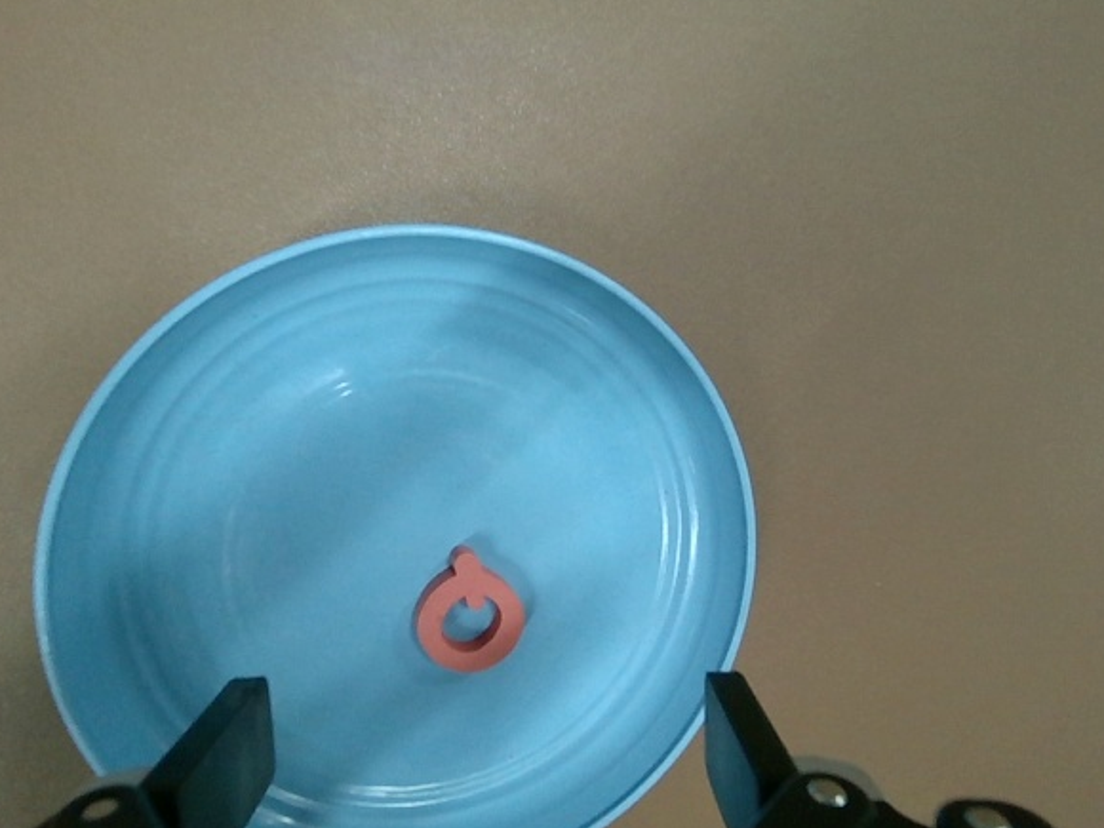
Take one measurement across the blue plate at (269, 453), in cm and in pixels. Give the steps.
Physical size ~ 19.4 cm
Opposite edges: (37, 548), (754, 548)
Size in the image = 754 - 37 = 717 px
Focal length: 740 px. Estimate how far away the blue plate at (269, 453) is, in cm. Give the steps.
Distance = focal length * physical size / size in the image = 740 * 19.4 / 717 = 20.0 cm
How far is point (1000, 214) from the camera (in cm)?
25.6
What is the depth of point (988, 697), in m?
0.291
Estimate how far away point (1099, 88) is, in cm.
25.7
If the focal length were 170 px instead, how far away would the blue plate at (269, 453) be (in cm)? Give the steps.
Distance = focal length * physical size / size in the image = 170 * 19.4 / 717 = 4.6 cm
